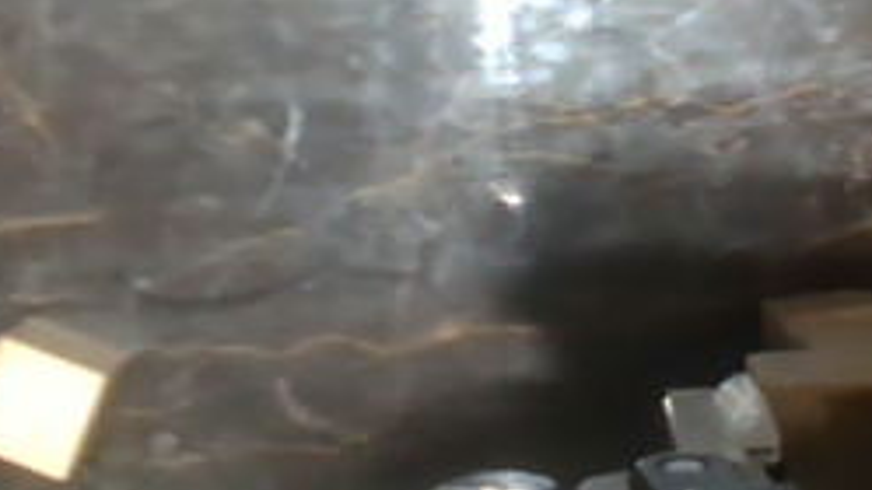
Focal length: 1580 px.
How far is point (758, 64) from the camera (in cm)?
29.4
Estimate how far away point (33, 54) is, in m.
0.293
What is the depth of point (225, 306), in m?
0.294
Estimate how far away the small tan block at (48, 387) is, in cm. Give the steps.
Real span ≈ 2.4 cm
Endpoints: (18, 462), (72, 329)
Span in the image = √((72 - 18)² + (462 - 329)²) = 144 px
Depth = focal length · real span / span in the image = 1580 · 2.4 / 144 = 26.3 cm
